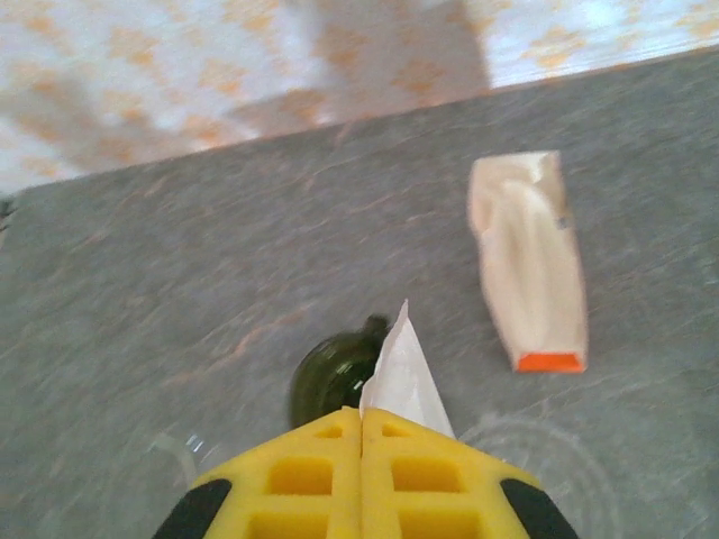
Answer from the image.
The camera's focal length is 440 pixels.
### For a robot that picked up the filter pack, which way would it carry it to reach the green dripper, left or right in the frame?
Options: left | right
left

### Would the gripper, opening to 3.4 cm, be too small for the filter pack?
Options: Yes | No
Yes

### Regarding the picture, is the green dripper down or up from the filter pack?
Options: down | up
down

